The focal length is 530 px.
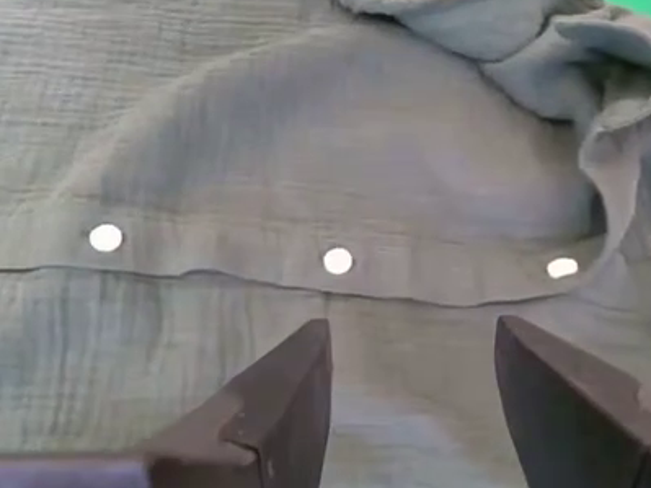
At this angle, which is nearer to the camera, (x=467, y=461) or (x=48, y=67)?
(x=467, y=461)

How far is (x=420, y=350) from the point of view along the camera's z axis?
0.214 metres

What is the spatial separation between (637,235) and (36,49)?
30.5cm

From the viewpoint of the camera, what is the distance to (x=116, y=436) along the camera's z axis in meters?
0.201

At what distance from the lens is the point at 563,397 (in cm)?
7.4

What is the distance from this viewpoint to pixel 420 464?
0.194 meters

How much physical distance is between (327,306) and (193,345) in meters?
0.056

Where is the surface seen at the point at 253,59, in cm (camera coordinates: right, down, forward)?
(-3.5, -9.2, 26.9)

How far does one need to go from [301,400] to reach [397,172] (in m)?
0.185

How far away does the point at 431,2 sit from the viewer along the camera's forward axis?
0.893 feet

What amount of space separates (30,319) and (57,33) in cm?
15.6

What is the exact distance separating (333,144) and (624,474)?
0.209m

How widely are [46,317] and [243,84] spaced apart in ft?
0.451

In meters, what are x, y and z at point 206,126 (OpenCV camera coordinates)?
(-0.056, -0.056, 0.257)

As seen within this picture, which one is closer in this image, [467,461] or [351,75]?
[467,461]

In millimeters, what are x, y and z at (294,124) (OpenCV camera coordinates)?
(-14, -57, 256)

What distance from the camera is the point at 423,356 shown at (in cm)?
21.2

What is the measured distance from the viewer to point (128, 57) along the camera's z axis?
278 millimetres

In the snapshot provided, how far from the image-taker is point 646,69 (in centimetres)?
23.8

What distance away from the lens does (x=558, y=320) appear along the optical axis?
21.3 centimetres
